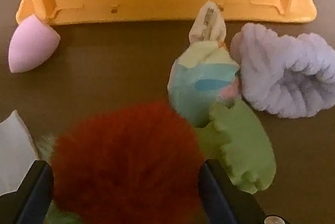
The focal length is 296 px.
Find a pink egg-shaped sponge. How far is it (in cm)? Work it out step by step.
Location: (30, 46)
Endpoints: (12, 73), (46, 24)
Span in pixels = sqrt((46 - 12)**2 + (73 - 24)**2) = 60 px
Actual span ~ 4.9 cm
Depth = focal length * actual span / span in pixels = 296 * 4.9 / 60 = 24.2 cm
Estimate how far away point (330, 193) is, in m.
0.147
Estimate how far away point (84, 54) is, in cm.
24.5
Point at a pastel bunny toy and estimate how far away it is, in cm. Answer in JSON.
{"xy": [204, 78], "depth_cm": 16.9}
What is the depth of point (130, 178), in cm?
10.6
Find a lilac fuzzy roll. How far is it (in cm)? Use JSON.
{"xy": [294, 75], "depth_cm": 16.4}
